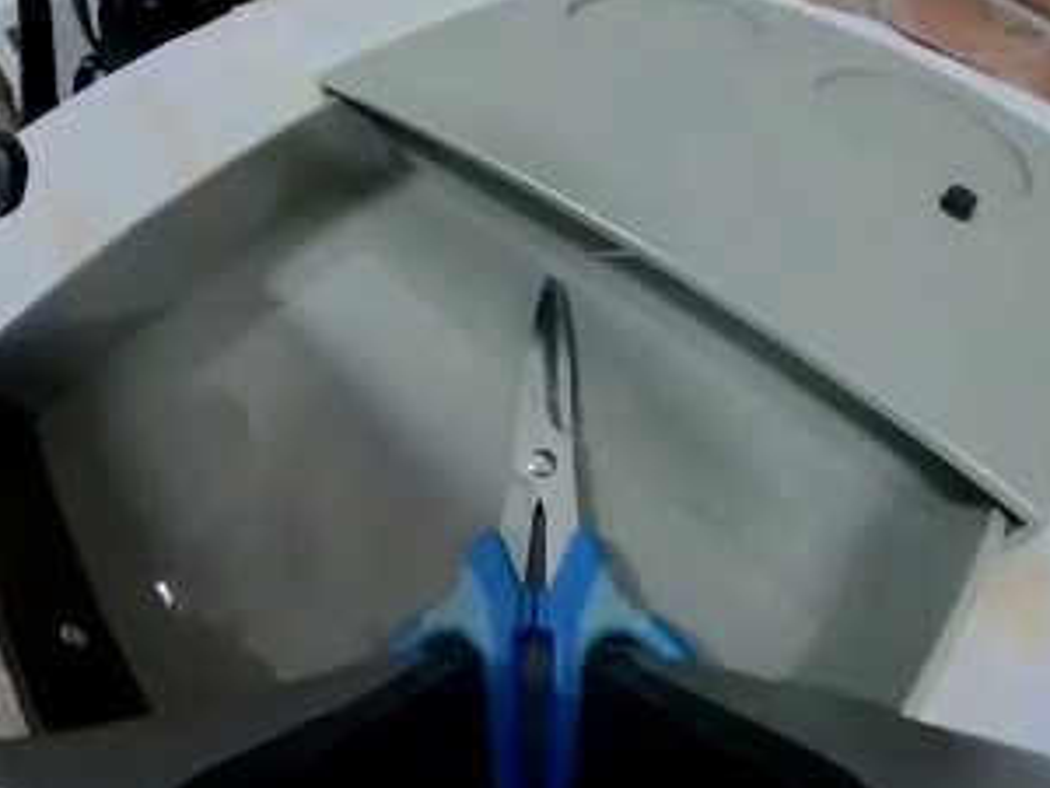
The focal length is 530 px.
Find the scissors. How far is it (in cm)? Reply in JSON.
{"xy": [537, 583], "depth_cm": 11.4}
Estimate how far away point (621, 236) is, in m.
0.122
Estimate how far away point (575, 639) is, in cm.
10.8
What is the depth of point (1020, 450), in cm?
8.7
